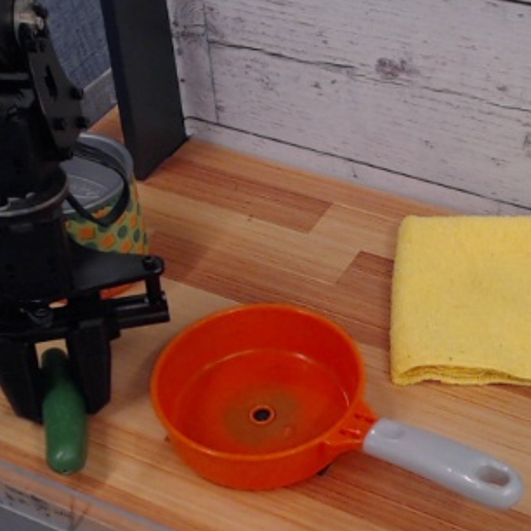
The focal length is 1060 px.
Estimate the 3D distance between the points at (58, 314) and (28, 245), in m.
0.043
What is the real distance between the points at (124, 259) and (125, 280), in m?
0.014
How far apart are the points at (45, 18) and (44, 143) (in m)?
0.046
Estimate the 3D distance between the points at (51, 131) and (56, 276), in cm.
6.3
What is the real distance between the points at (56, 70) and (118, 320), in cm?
11.1
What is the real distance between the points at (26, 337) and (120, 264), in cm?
5.0
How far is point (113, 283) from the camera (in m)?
0.435
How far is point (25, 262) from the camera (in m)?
0.415
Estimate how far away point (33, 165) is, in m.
0.388
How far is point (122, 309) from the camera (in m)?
0.448
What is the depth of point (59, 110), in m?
0.389
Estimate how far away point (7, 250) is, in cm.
40.9
